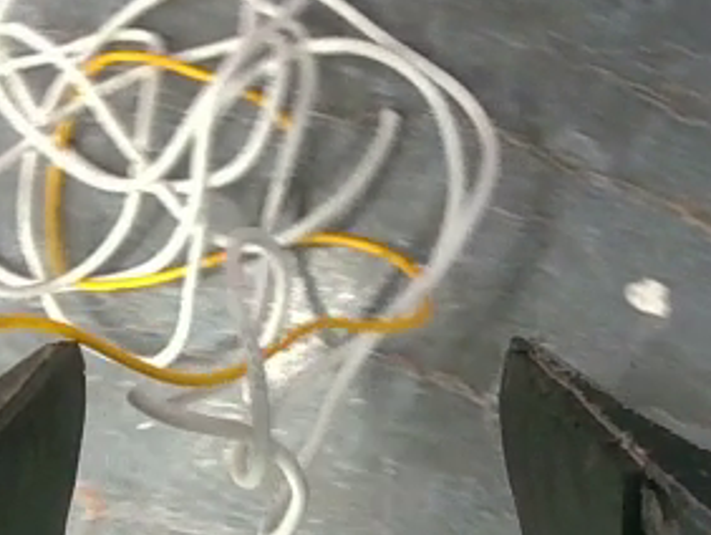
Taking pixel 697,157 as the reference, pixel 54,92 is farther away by 4.8cm.
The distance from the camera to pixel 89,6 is 22.3cm.
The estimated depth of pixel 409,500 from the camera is 19.6cm.
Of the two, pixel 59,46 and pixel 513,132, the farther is pixel 59,46.
